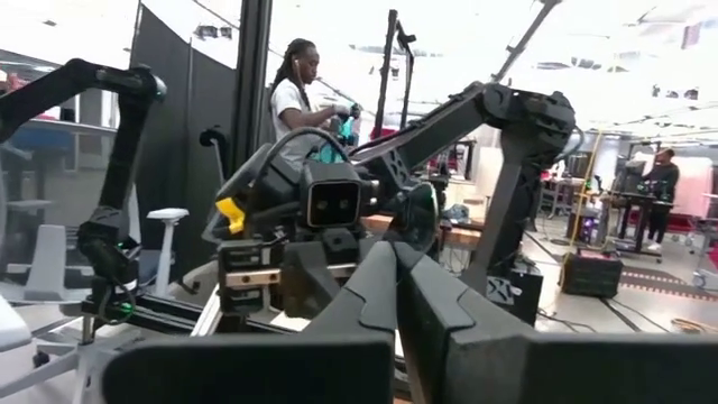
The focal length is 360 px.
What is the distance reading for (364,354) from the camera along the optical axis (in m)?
0.03

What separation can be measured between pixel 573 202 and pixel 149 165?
4.96 metres

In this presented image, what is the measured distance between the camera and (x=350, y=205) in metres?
0.31

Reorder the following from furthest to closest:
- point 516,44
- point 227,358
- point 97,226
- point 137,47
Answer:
1. point 516,44
2. point 137,47
3. point 97,226
4. point 227,358

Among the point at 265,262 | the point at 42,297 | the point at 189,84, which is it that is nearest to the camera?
the point at 265,262

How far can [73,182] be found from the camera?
138.1 centimetres

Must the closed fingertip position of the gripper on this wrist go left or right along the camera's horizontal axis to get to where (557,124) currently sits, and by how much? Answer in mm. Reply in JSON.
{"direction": "right", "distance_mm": 229}

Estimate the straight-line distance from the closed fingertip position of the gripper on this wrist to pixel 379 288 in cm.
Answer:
3.6

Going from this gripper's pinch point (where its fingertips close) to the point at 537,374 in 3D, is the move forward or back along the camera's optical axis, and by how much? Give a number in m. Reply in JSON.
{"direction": "back", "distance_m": 0.074}

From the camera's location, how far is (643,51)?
4332 mm

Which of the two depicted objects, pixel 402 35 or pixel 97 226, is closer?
pixel 97 226

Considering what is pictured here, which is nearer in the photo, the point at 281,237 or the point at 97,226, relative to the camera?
the point at 281,237

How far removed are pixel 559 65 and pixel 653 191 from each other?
195.9 centimetres

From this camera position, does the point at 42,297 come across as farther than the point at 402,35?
No

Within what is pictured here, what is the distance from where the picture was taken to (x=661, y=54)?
4.30 meters

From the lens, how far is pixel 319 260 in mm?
270

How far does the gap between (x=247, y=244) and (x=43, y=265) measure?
55.91 inches

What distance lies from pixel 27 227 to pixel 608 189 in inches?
222.87

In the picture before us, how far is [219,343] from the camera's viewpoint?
33mm

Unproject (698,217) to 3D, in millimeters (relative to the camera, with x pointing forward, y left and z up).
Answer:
(4325, -4090, -207)

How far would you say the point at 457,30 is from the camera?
163.37 inches

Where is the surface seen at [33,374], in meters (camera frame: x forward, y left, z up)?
(1.506, 1.348, -0.726)

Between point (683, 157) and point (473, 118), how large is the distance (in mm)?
5503

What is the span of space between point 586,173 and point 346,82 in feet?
11.03

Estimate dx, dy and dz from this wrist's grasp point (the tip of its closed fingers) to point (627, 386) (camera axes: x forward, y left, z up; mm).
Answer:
(-75, -15, 1)

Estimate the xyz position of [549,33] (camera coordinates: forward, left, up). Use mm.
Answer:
(4437, -2360, 2050)

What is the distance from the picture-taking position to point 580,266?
3429mm
